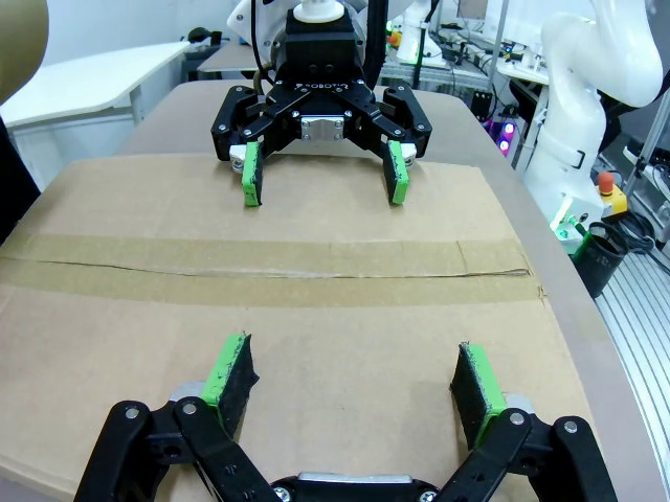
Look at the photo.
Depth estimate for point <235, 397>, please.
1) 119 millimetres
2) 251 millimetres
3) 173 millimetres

1

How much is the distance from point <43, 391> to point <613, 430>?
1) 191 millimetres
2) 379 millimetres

2

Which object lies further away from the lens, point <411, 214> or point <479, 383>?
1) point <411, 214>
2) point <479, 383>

1

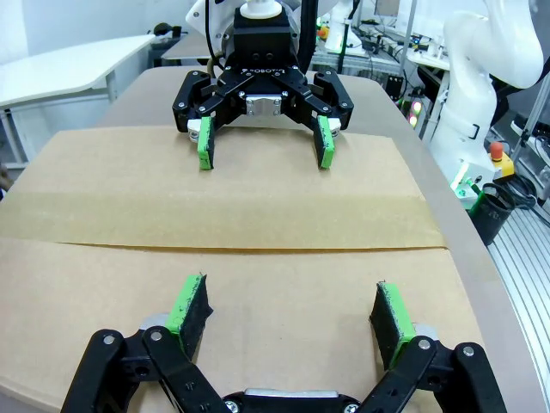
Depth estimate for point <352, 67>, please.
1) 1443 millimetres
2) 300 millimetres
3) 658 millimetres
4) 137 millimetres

1

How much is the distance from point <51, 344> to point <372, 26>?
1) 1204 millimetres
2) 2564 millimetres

2

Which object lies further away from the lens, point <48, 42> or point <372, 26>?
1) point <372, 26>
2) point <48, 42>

1

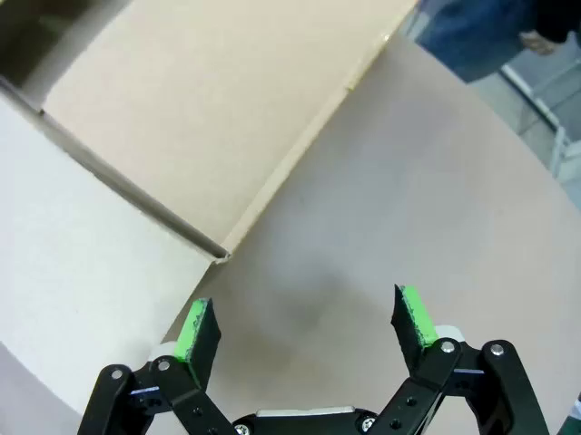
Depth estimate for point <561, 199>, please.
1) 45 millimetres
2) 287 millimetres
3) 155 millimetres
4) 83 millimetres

2

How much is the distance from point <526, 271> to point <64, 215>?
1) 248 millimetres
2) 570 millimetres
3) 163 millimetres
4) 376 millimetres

4

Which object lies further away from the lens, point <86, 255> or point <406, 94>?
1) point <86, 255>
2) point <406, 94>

2

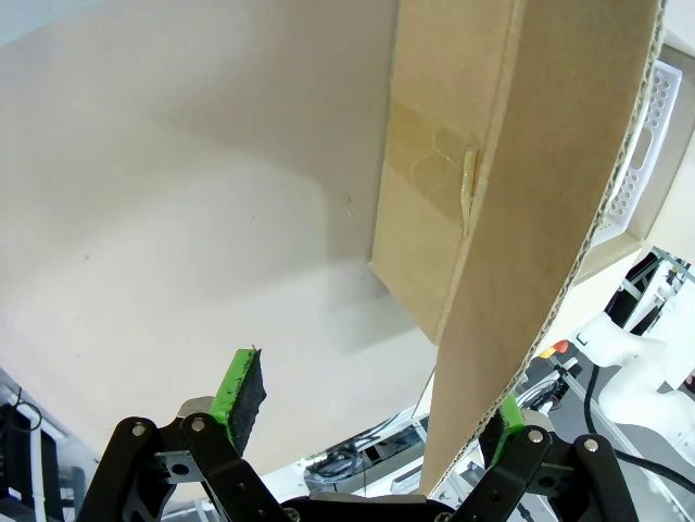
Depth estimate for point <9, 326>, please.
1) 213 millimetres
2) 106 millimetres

1

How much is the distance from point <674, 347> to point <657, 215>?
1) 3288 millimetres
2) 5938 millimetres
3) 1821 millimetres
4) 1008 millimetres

3

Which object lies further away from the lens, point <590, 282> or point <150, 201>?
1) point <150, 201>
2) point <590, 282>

2

